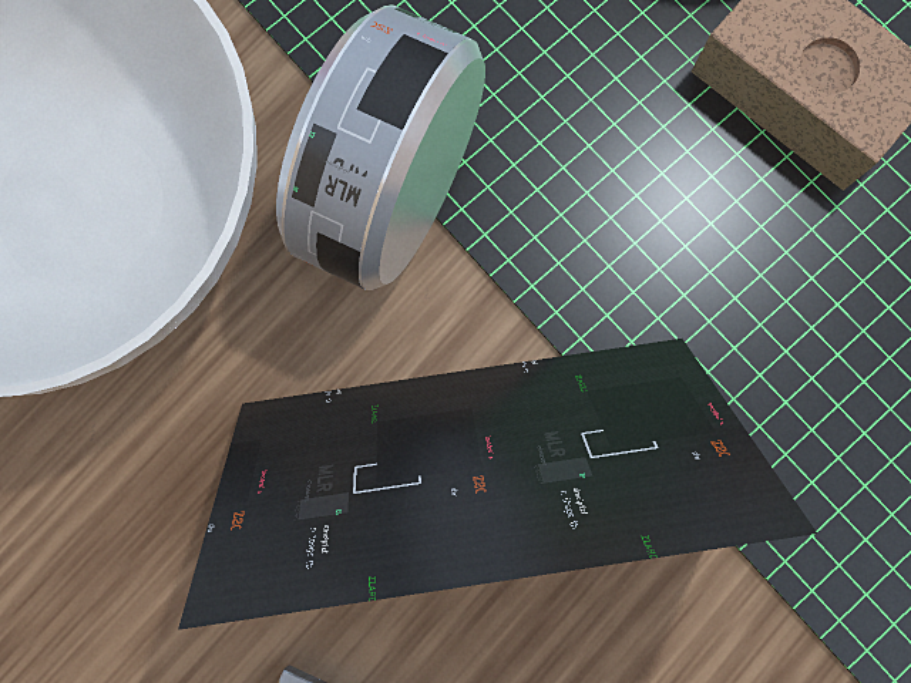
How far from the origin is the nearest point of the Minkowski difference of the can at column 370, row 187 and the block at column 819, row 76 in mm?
82 millimetres.
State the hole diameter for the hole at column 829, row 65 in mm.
21 millimetres.
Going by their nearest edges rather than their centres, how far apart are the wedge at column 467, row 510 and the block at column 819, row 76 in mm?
81 millimetres.
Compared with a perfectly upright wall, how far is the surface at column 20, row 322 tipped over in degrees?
52 deg.
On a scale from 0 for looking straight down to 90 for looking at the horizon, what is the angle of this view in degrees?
10 deg.
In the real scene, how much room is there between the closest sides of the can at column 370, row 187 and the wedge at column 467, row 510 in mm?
36 millimetres.
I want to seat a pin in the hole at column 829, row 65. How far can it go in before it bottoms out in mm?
4 millimetres.
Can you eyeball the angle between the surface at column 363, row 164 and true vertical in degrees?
66 deg.
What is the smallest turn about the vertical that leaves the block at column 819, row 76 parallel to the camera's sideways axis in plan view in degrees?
41 deg.
